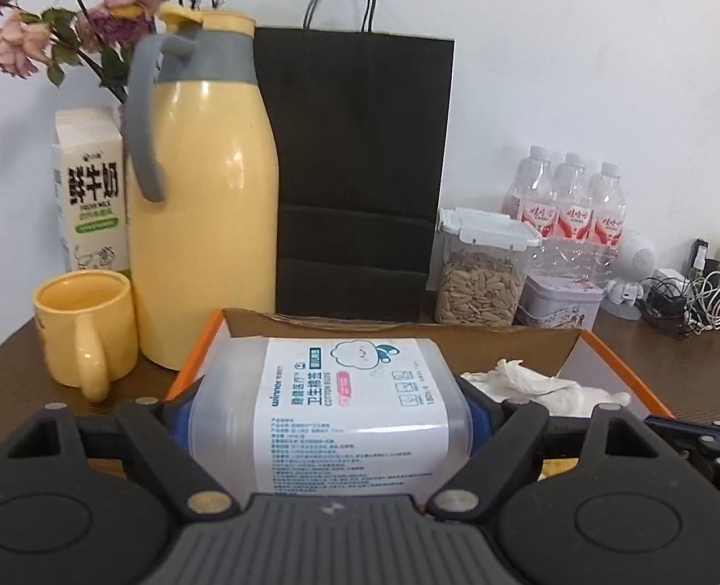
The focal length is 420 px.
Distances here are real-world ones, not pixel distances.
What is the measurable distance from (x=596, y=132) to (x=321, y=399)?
0.628 meters

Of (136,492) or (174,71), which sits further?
(174,71)

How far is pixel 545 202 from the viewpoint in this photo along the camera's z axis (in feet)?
1.747

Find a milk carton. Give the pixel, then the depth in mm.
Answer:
(89,192), 367 mm

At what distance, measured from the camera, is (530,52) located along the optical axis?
19.24 inches

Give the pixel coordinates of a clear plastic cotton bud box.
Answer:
(337, 396)

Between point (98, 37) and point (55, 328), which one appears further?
point (98, 37)

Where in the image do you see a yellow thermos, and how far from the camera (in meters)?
(202, 214), 0.305 meters

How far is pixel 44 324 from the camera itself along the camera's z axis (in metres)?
0.275

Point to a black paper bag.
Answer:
[360,163]

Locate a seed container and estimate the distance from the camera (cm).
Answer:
(480, 270), 46.7 cm

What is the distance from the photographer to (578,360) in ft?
1.151

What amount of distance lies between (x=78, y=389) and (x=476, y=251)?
1.394 feet

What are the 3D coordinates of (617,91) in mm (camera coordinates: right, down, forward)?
(404, -303, 509)

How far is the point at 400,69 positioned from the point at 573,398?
1.180 feet

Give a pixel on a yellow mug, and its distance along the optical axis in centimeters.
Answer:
[83,327], 26.9 centimeters

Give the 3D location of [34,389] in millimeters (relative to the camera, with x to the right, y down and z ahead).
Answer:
(-286, 90, 284)

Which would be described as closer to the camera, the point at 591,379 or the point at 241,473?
the point at 241,473

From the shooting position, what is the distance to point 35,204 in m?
0.529

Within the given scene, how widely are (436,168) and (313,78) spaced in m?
0.164

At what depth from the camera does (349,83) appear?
408 mm

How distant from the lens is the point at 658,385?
400 millimetres

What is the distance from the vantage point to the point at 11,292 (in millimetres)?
585
